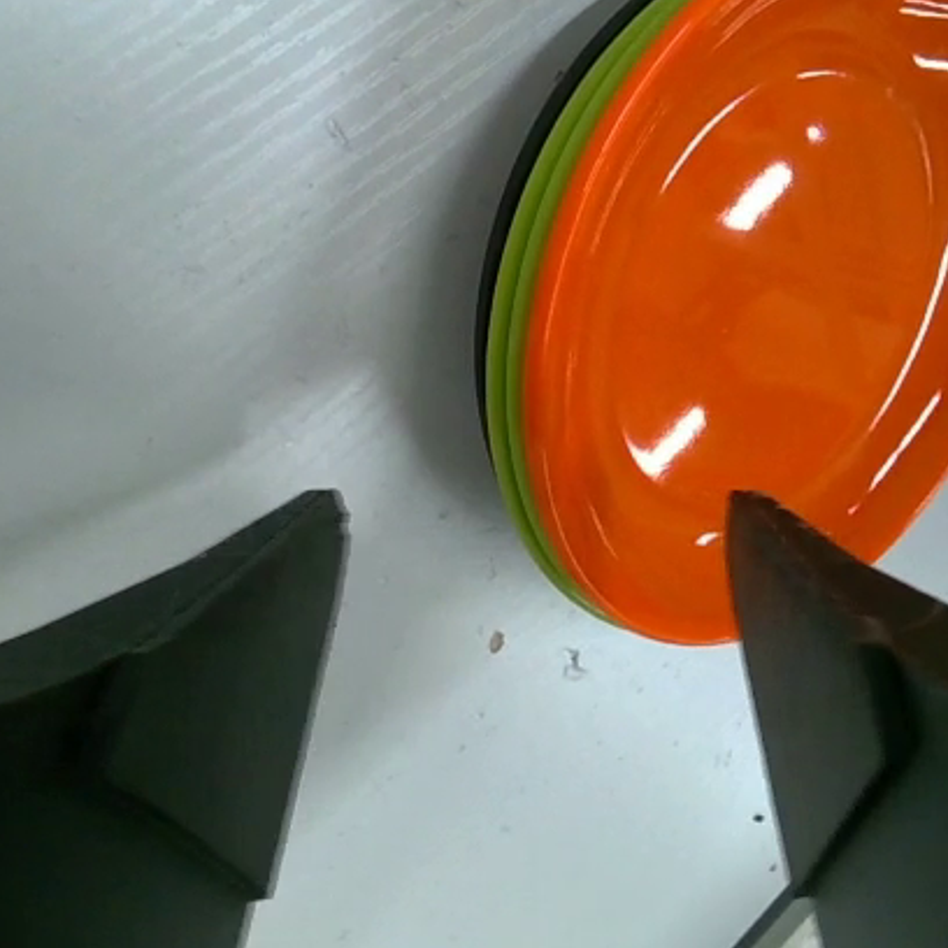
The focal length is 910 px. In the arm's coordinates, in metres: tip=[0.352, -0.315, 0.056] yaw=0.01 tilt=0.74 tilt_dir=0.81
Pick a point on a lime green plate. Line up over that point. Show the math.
Lime green plate: at (510, 393)
Spot straight below the gripper: (481, 472)
Gap right in the picture: about 0.003 m
Gap up in the picture: about 0.016 m
Picture right, in the arm's axes = (cos(yaw), sin(yaw)) = (cos(0.01), sin(0.01)) = (1.000, 0.010)
Picture up, in the arm's axes = (-sin(yaw), cos(yaw)) = (-0.010, 1.000)
Move = gap right * picture right + gap up * picture up = 0.003 * (1.000, 0.010) + 0.016 * (-0.010, 1.000) = (0.003, 0.016) m
Target = tip + move = (0.352, -0.315) + (0.003, 0.016) = (0.355, -0.299) m
Distance to move = sqrt(0.003^2 + 0.016^2) = 0.016 m
Lined up before moving (within 0.02 m)? 0.016 < 0.02, so yes
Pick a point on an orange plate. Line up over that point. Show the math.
Orange plate: at (788, 259)
Spot straight below the gripper: (481, 472)
Gap right in the picture: about 0.083 m
Gap up in the picture: about 0.027 m
Picture right, in the arm's axes = (cos(yaw), sin(yaw)) = (cos(0.01), sin(0.01)) = (1.000, 0.010)
Picture up, in the arm's axes = (-sin(yaw), cos(yaw)) = (-0.010, 1.000)
Move = gap right * picture right + gap up * picture up = 0.083 * (1.000, 0.010) + 0.027 * (-0.010, 1.000) = (0.083, 0.028) m
Target = tip + move = (0.352, -0.315) + (0.083, 0.028) = (0.435, -0.287) m
Distance to move = sqrt(0.083^2 + 0.028^2) = 0.088 m
Lined up before moving (within 0.02 m)? 0.088 >= 0.02, so no
